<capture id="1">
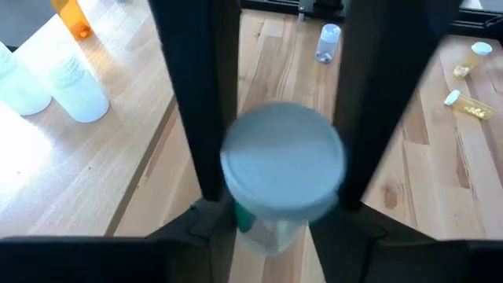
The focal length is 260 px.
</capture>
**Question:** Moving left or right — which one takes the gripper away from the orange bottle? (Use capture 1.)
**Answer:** Right

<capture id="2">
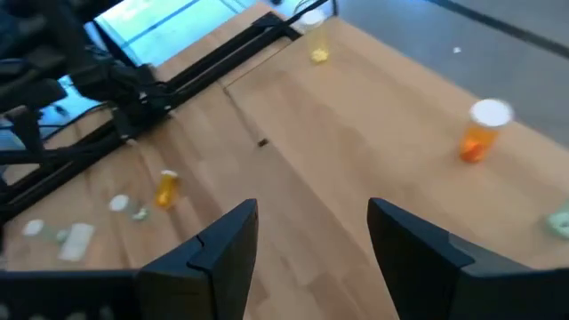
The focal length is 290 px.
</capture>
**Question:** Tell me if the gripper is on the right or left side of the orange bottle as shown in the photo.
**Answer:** Left

